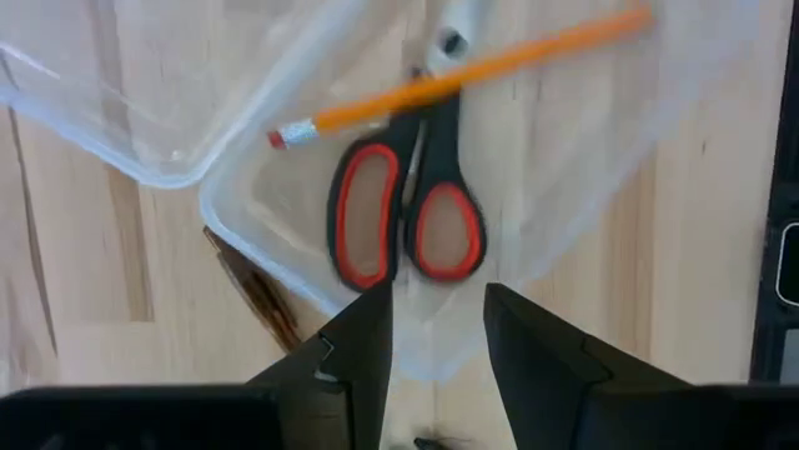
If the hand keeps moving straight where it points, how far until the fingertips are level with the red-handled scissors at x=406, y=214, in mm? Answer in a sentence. To be level with the red-handled scissors at x=406, y=214, the gripper must still advance 88 mm.
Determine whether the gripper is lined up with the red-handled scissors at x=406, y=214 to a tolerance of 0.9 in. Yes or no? Yes
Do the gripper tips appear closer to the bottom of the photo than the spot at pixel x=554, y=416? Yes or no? No.
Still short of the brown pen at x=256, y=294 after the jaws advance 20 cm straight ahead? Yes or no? No
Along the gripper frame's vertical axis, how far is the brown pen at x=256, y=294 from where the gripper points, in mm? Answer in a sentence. The TCP, moving up or down in the tool frame to center on the brown pen at x=256, y=294, needs to go 39 mm down.
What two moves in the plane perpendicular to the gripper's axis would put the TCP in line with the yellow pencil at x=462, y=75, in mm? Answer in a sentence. The in-plane displacement from the gripper axis to the yellow pencil at x=462, y=75 amounts to 17 mm right and 58 mm up.
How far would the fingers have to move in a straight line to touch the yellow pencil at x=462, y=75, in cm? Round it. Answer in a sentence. The distance separating the yellow pencil at x=462, y=75 from the fingertips is 12 cm.
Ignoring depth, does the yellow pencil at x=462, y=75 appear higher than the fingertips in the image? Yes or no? Yes.
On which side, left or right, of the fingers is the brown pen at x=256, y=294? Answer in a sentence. In the photo, the brown pen at x=256, y=294 is found to the left of the gripper.
